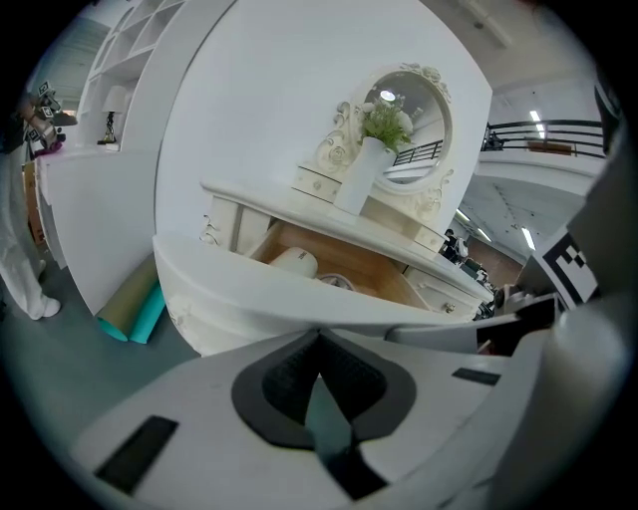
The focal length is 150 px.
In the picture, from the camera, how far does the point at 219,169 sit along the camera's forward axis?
0.558 meters

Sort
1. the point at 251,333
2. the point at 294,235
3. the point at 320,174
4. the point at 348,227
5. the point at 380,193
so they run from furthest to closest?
the point at 380,193 → the point at 320,174 → the point at 294,235 → the point at 348,227 → the point at 251,333

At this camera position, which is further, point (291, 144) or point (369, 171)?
point (291, 144)

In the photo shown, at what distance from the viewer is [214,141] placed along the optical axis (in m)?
0.506

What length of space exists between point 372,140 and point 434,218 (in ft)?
1.751

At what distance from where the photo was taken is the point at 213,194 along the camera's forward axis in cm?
23.4

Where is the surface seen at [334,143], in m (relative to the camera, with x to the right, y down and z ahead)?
(0.069, -0.429, 0.520)

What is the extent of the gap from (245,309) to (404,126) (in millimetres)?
523

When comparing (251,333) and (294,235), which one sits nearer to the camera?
(251,333)

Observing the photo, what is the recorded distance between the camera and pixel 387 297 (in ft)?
1.099

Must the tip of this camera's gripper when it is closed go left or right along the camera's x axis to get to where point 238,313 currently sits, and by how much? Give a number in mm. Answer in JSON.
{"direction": "left", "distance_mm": 63}

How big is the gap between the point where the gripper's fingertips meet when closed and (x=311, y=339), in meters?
0.021

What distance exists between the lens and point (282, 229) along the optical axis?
324 millimetres

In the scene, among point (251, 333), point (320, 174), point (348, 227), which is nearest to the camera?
point (251, 333)

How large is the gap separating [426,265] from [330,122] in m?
0.615

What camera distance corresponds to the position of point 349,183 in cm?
41.6

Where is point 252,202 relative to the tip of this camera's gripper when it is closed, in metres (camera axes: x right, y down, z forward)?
(-0.117, -0.137, 0.128)

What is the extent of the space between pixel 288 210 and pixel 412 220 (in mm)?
552

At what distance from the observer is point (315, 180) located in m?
0.475

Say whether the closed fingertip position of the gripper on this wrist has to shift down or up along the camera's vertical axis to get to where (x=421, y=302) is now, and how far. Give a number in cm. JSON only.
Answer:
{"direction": "down", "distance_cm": 3.9}

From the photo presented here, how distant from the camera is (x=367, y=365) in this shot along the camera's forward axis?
0.197 feet

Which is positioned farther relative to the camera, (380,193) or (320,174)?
(380,193)

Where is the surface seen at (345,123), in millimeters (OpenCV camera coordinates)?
(112, -511, 483)

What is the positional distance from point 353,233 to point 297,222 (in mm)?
98

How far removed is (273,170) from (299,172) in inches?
6.72

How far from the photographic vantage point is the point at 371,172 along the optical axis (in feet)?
1.305

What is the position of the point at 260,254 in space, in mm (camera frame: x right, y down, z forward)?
(-80, 4, 206)
